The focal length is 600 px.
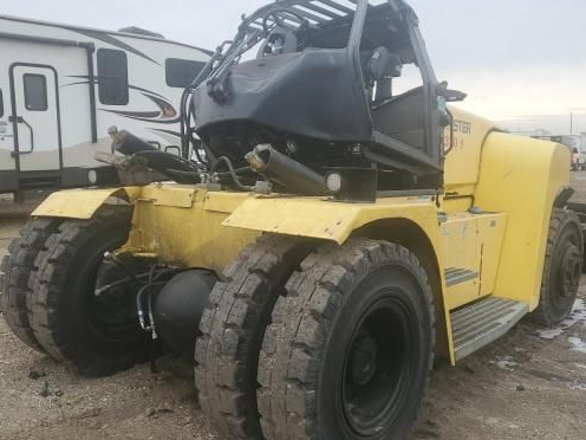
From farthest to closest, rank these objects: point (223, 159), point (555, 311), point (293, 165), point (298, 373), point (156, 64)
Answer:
point (156, 64), point (555, 311), point (223, 159), point (293, 165), point (298, 373)

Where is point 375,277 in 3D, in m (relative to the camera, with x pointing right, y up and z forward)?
(0.40, -0.28, 2.95)

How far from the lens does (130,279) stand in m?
4.07

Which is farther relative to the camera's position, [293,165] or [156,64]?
[156,64]

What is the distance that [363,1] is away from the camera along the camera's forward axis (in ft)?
12.6

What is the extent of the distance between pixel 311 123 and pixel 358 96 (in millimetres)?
322

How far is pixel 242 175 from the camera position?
4.20 metres

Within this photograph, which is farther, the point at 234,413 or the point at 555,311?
the point at 555,311

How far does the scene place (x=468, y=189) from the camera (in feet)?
17.5

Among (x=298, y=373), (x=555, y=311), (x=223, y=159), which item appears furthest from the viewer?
(x=555, y=311)

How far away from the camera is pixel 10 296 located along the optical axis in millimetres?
4118

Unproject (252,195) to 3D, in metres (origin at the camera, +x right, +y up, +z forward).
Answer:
(-0.24, 0.14, 3.58)

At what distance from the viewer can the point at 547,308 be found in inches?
219

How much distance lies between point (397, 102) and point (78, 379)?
2.97m

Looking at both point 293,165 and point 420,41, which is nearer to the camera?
point 293,165

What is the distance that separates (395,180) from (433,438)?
5.70 ft

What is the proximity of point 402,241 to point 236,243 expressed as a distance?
1.02m

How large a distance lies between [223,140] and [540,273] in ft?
10.0

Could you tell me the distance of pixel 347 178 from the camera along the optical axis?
3.12m

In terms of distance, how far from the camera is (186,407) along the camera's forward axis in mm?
3772

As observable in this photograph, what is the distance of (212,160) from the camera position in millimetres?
4402

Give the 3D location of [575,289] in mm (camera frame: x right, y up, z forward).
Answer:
(2891, -705, 6082)

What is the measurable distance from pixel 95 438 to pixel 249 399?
3.81ft
